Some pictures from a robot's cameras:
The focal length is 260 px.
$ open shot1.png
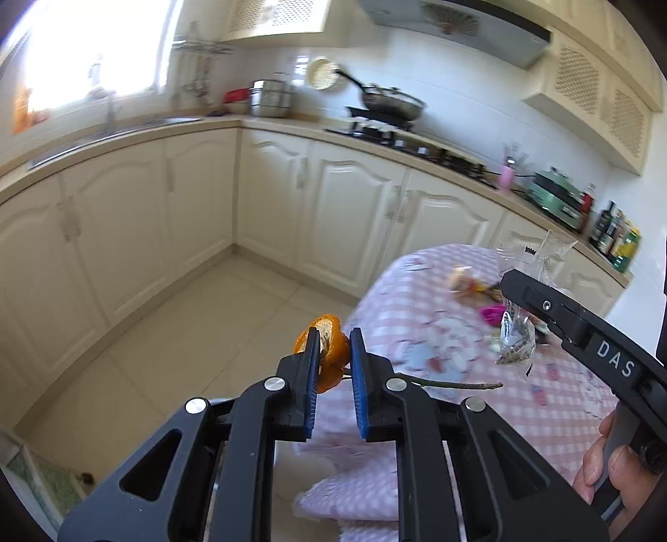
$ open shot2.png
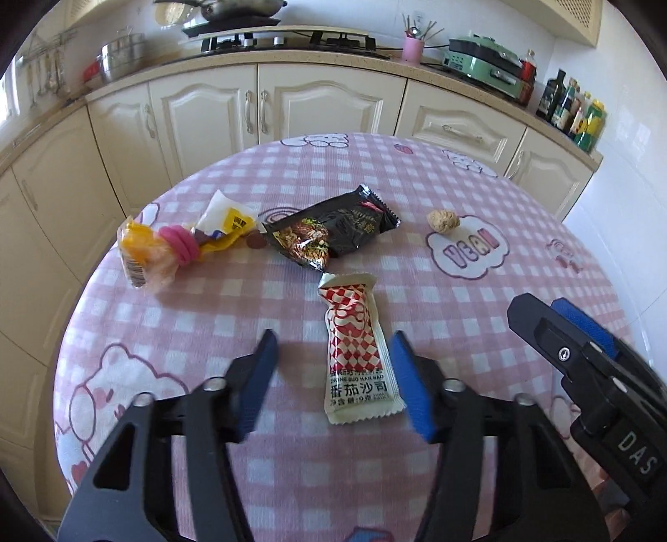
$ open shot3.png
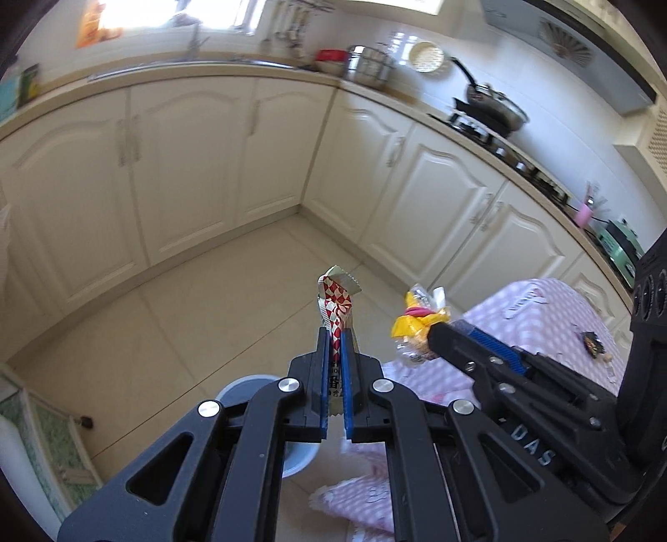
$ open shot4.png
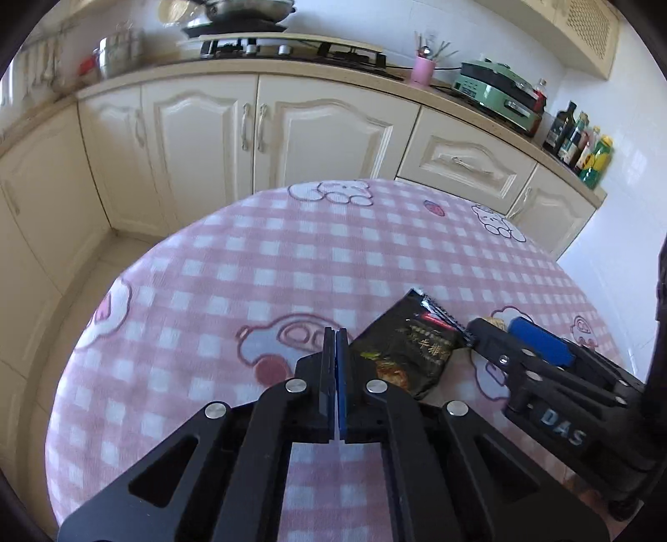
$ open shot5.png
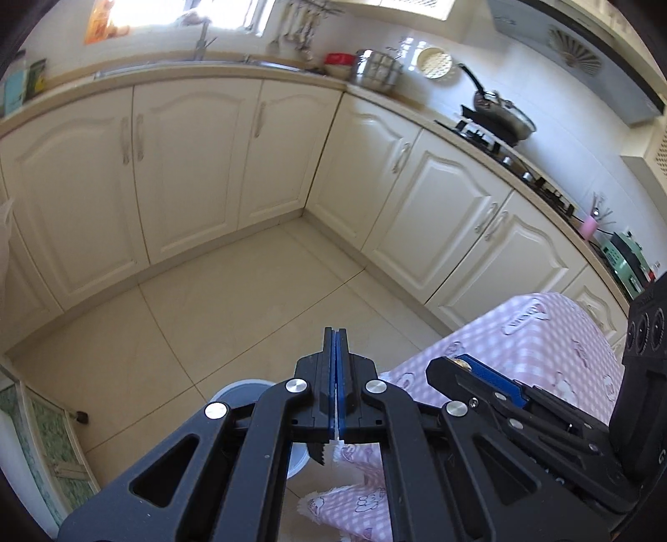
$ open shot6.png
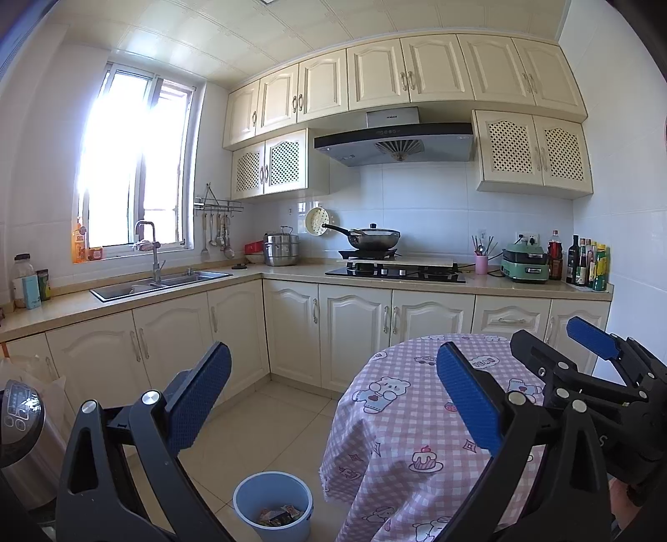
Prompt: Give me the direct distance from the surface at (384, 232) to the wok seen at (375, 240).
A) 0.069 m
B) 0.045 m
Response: A) 0.069 m

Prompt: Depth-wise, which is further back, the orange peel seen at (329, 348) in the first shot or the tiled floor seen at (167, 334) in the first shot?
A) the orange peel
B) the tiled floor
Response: B) the tiled floor

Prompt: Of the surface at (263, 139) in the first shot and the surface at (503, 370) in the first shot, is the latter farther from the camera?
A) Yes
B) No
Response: B) No

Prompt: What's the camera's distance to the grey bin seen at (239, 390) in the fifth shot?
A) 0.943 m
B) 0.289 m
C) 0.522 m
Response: C) 0.522 m

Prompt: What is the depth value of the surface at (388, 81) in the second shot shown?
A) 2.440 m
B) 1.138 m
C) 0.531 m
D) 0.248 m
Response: C) 0.531 m

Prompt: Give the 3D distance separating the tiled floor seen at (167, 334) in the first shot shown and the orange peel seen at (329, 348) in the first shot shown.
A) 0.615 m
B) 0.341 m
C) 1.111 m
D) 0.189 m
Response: C) 1.111 m

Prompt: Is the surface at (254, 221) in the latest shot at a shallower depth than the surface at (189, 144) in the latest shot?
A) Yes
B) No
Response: B) No

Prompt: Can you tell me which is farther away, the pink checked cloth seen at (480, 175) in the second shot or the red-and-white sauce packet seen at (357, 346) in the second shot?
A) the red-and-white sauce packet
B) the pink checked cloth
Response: B) the pink checked cloth

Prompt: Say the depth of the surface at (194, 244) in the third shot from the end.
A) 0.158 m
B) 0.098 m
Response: A) 0.158 m

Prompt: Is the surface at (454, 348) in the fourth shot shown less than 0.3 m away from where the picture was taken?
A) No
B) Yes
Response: B) Yes

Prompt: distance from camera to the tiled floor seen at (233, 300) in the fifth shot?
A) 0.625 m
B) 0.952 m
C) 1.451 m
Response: B) 0.952 m

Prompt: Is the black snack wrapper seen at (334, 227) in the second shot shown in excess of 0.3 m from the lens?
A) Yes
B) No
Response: B) No

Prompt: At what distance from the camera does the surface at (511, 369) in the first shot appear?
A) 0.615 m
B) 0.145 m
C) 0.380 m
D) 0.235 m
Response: D) 0.235 m

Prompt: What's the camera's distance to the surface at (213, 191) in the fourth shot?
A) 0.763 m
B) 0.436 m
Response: A) 0.763 m

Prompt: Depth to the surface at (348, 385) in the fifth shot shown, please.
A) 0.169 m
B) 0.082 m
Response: B) 0.082 m

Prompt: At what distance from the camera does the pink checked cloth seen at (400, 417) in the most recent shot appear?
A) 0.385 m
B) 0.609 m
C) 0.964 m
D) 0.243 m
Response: A) 0.385 m

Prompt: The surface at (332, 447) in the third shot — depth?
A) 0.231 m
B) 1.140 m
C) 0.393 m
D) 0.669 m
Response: D) 0.669 m

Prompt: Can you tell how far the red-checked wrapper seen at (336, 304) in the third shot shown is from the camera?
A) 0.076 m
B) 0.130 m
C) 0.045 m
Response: B) 0.130 m

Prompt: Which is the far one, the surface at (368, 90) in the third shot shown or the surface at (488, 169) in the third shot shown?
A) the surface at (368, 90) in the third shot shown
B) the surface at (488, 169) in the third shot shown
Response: A) the surface at (368, 90) in the third shot shown

